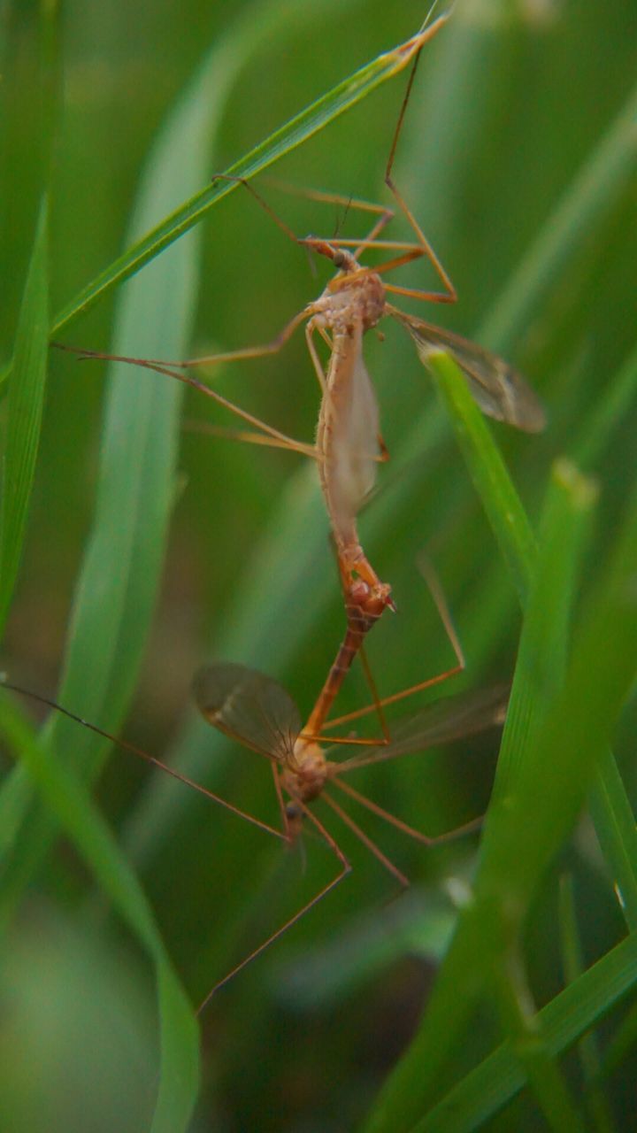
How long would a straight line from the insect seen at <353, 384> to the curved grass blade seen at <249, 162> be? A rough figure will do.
0.02 m
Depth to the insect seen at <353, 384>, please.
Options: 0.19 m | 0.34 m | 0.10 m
0.10 m
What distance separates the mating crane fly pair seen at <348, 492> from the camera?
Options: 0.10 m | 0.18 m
0.10 m
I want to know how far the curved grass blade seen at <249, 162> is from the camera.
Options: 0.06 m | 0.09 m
0.09 m
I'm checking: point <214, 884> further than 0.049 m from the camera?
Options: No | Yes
Yes
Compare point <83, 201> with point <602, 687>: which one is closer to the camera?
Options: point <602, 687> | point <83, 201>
point <602, 687>
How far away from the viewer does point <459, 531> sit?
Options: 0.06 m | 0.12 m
0.12 m
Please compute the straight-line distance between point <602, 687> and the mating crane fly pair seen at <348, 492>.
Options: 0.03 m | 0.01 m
0.03 m
